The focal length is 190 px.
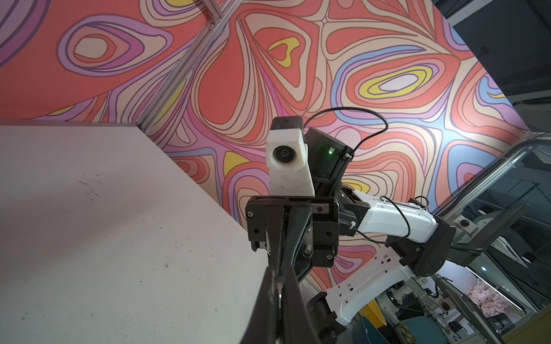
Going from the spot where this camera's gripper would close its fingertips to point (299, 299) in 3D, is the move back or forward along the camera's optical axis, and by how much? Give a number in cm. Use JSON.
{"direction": "back", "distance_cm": 2.3}

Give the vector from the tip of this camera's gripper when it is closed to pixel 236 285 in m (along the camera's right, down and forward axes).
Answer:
(-0.104, 0.230, 0.401)

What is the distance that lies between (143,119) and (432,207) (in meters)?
1.120

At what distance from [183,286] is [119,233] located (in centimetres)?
15.8

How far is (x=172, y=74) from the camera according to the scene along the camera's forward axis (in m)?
0.679

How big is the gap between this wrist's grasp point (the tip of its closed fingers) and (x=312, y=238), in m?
0.126

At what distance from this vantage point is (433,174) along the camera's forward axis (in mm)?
703

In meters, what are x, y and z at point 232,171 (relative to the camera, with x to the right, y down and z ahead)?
(-0.173, 0.010, 0.744)

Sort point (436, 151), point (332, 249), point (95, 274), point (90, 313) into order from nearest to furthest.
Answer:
point (332, 249), point (90, 313), point (95, 274), point (436, 151)

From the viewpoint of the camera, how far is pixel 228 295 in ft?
1.489

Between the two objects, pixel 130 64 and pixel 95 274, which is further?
pixel 130 64

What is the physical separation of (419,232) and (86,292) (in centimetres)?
56.6

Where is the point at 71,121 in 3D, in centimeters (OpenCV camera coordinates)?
(-53.2, -11.5, 49.5)

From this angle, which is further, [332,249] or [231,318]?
[231,318]

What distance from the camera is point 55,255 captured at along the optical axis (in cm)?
28.1

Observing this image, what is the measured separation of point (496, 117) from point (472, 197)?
27.2 centimetres

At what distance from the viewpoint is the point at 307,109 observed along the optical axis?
0.685 meters

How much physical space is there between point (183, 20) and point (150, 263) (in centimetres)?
61.3

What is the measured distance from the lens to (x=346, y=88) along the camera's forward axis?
26.22 inches

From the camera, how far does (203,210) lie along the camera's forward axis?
61.1cm

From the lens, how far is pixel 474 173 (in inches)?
27.53

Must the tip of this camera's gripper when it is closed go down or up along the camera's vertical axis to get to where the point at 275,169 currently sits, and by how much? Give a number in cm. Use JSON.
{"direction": "up", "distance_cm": 5.0}

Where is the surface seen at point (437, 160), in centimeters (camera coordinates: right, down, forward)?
(57.6, -2.9, 69.4)

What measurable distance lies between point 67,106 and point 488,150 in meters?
1.280

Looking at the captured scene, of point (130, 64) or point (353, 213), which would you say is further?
point (130, 64)

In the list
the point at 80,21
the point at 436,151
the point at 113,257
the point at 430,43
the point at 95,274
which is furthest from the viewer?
the point at 436,151

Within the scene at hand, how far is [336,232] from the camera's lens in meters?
0.206
